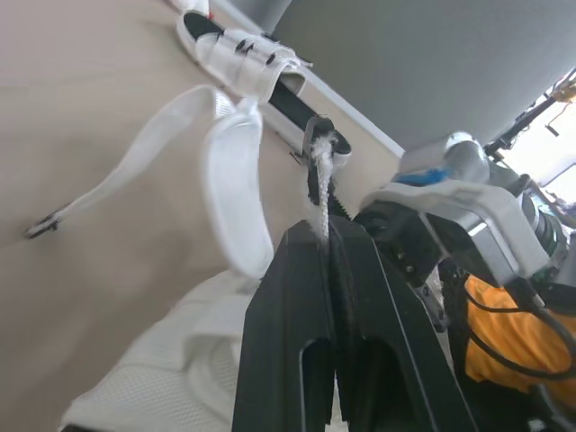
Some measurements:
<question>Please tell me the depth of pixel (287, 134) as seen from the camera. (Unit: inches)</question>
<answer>I'd estimate 17 inches.</answer>
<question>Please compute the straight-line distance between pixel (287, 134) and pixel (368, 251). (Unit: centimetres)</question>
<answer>approx 37 centimetres</answer>
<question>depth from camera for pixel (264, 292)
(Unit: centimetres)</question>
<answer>Estimated at 7 centimetres.</answer>
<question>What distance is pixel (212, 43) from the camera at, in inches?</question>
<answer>It's about 16 inches away.</answer>
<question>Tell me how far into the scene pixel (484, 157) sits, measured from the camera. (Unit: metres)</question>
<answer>It's roughly 0.27 metres from the lens.</answer>
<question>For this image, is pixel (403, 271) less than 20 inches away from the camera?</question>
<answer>yep</answer>
